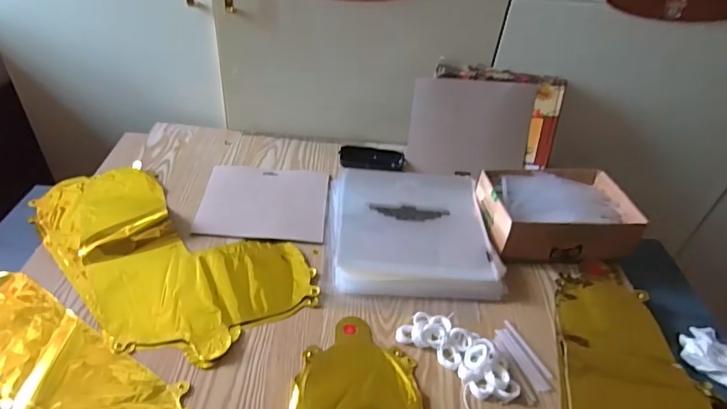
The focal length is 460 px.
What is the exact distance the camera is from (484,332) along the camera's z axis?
0.568 meters

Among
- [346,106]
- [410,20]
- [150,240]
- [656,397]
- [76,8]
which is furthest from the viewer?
[76,8]

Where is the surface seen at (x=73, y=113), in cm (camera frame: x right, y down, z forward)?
(-71.2, -22.5, 105.1)

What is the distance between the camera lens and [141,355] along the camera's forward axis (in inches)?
19.21

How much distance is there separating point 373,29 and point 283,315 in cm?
49.9

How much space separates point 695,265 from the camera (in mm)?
1281

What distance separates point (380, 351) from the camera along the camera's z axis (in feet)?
1.722

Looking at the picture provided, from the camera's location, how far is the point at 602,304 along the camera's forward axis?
0.615 m

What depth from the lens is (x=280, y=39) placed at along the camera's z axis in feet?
2.549

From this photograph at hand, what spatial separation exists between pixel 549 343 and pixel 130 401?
0.473m

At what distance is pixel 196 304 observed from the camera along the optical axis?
545 millimetres

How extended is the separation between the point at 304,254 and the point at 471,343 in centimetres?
24.4

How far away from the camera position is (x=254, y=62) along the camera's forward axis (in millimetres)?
800

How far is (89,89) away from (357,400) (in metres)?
1.030

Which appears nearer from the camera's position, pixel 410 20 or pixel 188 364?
pixel 188 364

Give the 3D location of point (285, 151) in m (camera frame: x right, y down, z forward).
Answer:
(-0.147, -0.099, 0.841)

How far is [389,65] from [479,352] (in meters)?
0.506

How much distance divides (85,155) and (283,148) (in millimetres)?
608

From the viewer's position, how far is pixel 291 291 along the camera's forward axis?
0.579 metres

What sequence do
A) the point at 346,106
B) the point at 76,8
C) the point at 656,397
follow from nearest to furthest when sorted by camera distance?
the point at 656,397 < the point at 346,106 < the point at 76,8

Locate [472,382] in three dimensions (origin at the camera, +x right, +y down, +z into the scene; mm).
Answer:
(114, 190, 506)

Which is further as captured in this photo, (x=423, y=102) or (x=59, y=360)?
(x=423, y=102)

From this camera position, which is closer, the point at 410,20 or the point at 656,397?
the point at 656,397
